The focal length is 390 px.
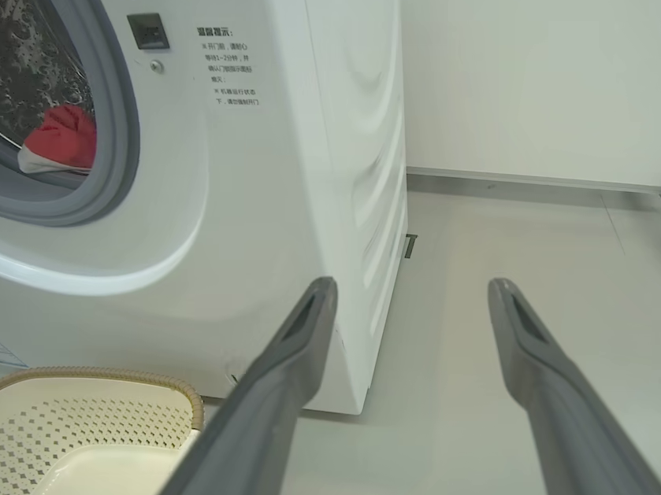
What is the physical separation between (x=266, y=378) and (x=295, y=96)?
0.686 feet

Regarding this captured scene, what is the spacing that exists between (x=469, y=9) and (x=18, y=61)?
0.664 metres

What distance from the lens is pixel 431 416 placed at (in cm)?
47.9

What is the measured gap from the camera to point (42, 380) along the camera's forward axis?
0.468 m

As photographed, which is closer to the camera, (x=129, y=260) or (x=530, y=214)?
(x=129, y=260)

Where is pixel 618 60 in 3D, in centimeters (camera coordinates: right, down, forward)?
(50.0, -33.1, 59.6)

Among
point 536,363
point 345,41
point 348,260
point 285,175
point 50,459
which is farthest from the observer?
point 50,459

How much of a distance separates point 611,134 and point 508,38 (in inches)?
11.04

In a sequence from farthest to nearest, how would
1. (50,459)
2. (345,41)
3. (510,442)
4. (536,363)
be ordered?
(50,459)
(510,442)
(345,41)
(536,363)

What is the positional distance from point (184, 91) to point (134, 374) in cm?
30.8

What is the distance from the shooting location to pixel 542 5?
59.1 cm

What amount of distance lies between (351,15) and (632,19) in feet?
1.815

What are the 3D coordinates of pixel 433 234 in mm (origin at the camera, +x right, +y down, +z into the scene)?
(214, -26, 780)

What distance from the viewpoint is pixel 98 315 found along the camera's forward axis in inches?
18.01

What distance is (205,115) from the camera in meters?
0.262

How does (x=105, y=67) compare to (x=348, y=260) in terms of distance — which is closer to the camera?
(x=105, y=67)

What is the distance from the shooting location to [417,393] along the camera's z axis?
19.98 inches

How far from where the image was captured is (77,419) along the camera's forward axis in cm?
49.9

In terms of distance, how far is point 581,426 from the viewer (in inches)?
2.23

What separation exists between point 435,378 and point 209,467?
51.4 cm

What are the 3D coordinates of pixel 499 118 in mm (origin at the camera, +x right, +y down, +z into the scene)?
(337, -260, 730)

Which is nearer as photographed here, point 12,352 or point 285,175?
point 285,175

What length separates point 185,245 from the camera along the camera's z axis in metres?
0.350
